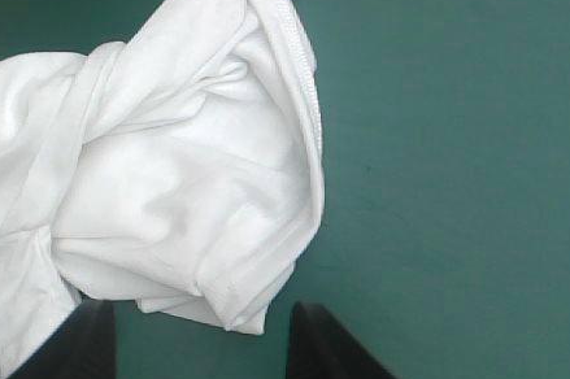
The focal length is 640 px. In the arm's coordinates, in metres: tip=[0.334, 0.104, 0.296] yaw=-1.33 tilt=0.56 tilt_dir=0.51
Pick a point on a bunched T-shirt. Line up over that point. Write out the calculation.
Bunched T-shirt: pixel (118, 170)
Going straight down, the gripper lands at: (259, 313)
Offset right in the image ≈ -0.075 m
Offset up in the image ≈ 0.073 m
Image right, in the arm's axes = (cos(yaw), sin(yaw)) = (cos(-1.33), sin(-1.33)) = (0.238, -0.971)
Image up, in the arm's axes = (-sin(yaw), cos(yaw)) = (0.971, 0.238)
Move = offset right × image right + offset up × image up = -0.075 × (0.238, -0.971) + 0.073 × (0.971, 0.238) = (0.053, 0.090) m
New position = tip + move = (0.334, 0.104) + (0.053, 0.090) = (0.387, 0.194) m
Distance to move = √(0.053² + 0.090²) = 0.104 m
Lined up already (within 0.02 m)? 0.104 ≥ 0.02, so no
